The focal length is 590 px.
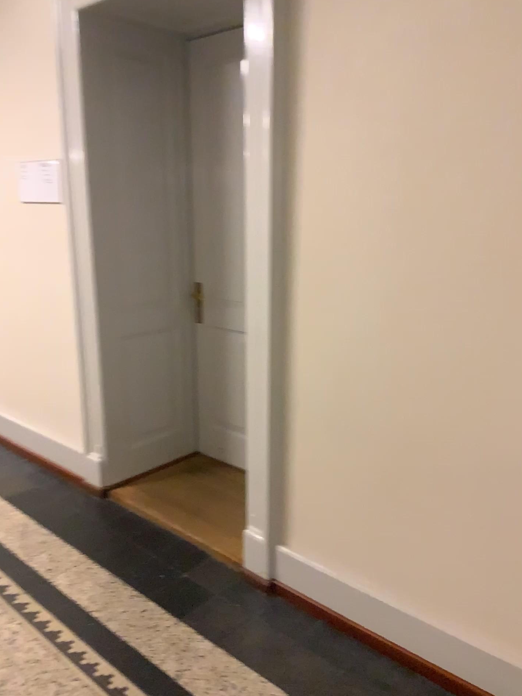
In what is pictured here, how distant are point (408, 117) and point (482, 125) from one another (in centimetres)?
23

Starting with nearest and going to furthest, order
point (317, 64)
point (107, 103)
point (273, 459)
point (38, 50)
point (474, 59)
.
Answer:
point (474, 59) → point (317, 64) → point (273, 459) → point (107, 103) → point (38, 50)

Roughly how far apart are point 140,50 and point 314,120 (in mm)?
1470

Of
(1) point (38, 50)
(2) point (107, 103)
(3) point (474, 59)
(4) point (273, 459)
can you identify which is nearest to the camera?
(3) point (474, 59)

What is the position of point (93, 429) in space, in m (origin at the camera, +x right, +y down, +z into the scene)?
(-0.86, 0.42, 3.03)

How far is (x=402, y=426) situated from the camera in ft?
6.15

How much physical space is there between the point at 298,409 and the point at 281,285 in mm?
453

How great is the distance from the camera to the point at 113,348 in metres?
3.04

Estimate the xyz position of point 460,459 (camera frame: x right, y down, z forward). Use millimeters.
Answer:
(601, 335, 1769)

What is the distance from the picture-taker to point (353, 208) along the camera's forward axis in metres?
1.87

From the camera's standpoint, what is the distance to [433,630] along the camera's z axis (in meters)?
1.89

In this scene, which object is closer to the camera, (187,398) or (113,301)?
(113,301)

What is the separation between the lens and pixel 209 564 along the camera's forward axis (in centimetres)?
251

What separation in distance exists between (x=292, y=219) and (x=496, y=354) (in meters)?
0.80

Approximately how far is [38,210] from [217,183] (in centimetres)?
106

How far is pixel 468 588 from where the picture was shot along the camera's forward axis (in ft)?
5.98

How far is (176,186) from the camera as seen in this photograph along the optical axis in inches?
126

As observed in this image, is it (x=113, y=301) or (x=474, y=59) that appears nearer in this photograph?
(x=474, y=59)

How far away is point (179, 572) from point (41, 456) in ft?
4.68

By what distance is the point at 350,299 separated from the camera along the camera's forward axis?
193 centimetres

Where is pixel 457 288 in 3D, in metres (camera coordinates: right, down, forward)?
(0.57, -0.17, 1.69)

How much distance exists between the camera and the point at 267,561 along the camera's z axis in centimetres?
235
